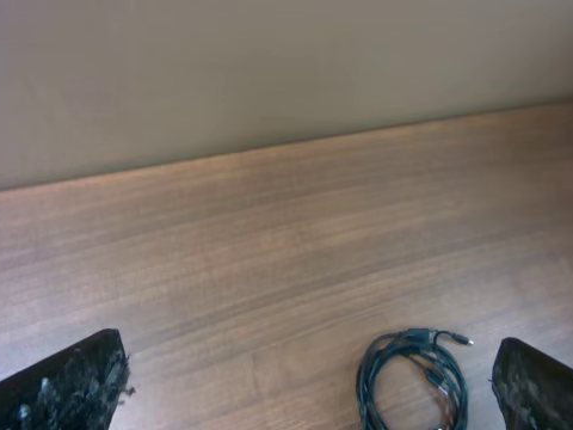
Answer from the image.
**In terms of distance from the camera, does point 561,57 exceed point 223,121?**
yes

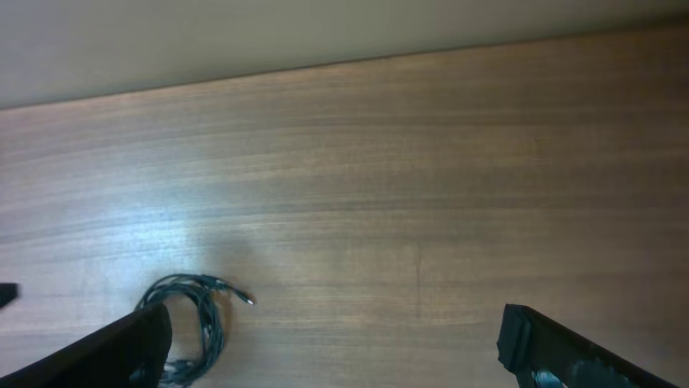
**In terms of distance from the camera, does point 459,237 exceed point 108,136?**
no

